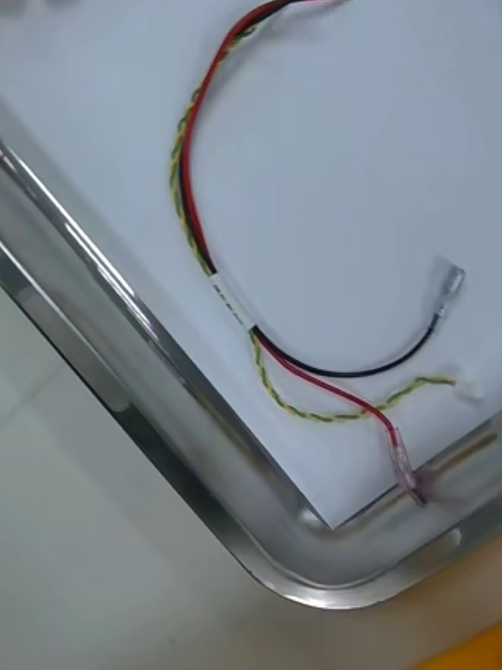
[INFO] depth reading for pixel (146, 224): 0.23 meters
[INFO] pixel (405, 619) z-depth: 0.24 meters
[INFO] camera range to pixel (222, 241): 0.22 meters
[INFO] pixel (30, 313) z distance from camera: 0.21 meters
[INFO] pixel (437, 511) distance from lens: 0.21 meters
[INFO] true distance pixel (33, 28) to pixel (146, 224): 0.08 meters
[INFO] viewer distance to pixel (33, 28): 0.22 meters
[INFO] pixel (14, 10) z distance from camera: 0.22 meters
